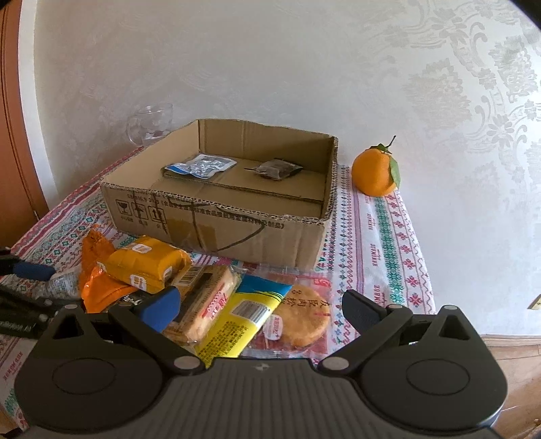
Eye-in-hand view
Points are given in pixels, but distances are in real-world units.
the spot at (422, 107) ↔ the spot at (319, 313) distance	16.4 inches
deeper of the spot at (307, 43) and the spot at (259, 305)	the spot at (307, 43)
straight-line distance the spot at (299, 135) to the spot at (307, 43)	7.0 inches
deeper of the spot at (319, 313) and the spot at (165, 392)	the spot at (319, 313)
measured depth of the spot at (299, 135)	15.5 inches
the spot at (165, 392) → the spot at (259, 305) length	5.7 inches
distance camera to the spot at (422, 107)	13.8 inches
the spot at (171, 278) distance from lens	8.2 inches
